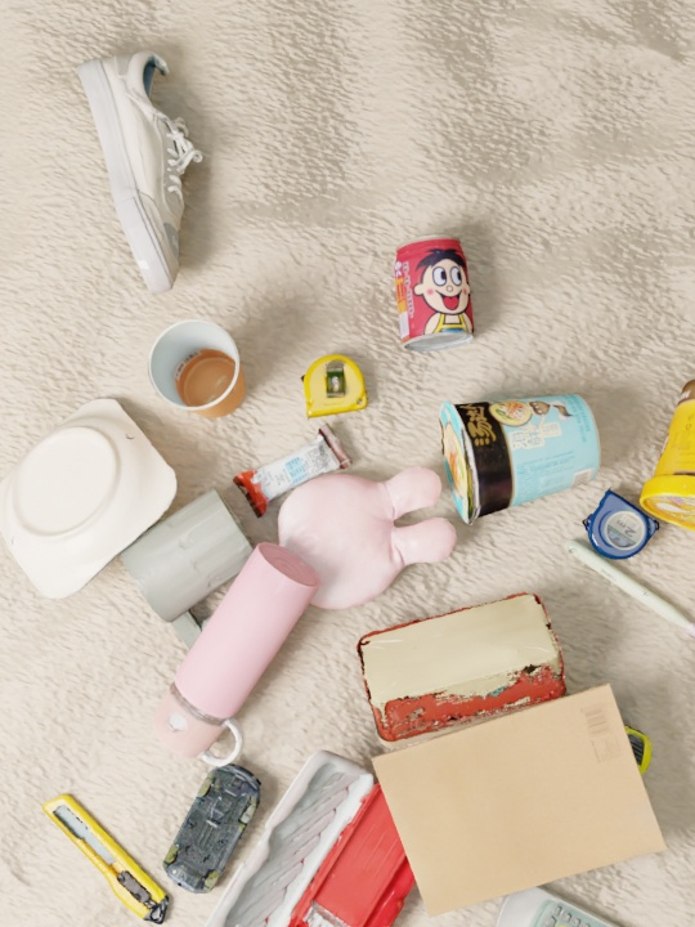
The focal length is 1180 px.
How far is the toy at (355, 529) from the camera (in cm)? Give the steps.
Opposite edges: (277, 536), (456, 536)
True size across the line of sight ≈ 16.1 cm
Size in the image = 456 - 277 = 179 px
Distance = focal length * true size / size in the image = 1180 * 16.1 / 179 = 106.1 cm
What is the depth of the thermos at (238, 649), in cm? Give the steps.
Opposite edges: (296, 554), (171, 747)
True size across the line of sight ≈ 20.1 cm
Size in the image = sqrt((296 - 171)^2 + (747 - 554)^2) = 230 px
Distance = focal length * true size / size in the image = 1180 * 20.1 / 230 = 103.1 cm
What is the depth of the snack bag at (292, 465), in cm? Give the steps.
Opposite edges: (246, 497), (340, 442)
True size across the line of sight ≈ 10.0 cm
Size in the image = sqrt((340 - 246)^2 + (497 - 442)^2) = 109 px
Distance = focal length * true size / size in the image = 1180 * 10.0 / 109 = 108.3 cm
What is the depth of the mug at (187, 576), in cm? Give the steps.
Opposite edges: (146, 603), (250, 509)
True size across the line of sight ≈ 12.7 cm
Size in the image = sqrt((250 - 146)^2 + (603 - 509)^2) = 140 px
Distance = focal length * true size / size in the image = 1180 * 12.7 / 140 = 107.0 cm
